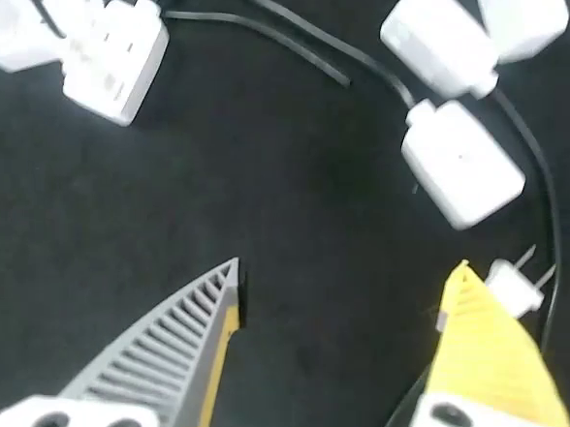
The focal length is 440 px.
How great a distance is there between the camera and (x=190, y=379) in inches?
3.39

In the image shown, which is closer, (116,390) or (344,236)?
(116,390)

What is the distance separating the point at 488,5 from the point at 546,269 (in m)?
0.13

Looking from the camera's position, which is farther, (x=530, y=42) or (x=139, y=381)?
(x=530, y=42)

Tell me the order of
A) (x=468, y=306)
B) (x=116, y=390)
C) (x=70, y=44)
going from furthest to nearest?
(x=70, y=44) > (x=468, y=306) > (x=116, y=390)

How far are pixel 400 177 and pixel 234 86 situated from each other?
3.65 inches

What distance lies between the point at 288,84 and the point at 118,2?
8.7 centimetres

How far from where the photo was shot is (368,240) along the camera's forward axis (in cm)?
21.3

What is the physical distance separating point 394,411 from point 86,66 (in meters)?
0.21

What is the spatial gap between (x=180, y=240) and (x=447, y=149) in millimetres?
129

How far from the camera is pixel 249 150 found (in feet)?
0.70

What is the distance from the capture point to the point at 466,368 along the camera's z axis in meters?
0.09

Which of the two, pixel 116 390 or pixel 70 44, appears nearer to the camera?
pixel 116 390

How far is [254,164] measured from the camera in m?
0.21

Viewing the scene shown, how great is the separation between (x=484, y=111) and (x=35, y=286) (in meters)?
0.23

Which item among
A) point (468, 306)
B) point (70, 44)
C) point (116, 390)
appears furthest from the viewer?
point (70, 44)

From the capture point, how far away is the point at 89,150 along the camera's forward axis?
212 millimetres

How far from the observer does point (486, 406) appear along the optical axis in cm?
8.1

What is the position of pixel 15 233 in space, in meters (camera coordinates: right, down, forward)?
(-0.130, 0.010, 0.208)

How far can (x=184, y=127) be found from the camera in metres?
0.21

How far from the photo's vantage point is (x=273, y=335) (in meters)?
0.21

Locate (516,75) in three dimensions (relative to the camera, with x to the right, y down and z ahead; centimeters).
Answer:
(11.3, -6.8, 22.0)

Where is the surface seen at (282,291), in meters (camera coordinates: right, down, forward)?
(-0.001, 0.037, 0.211)
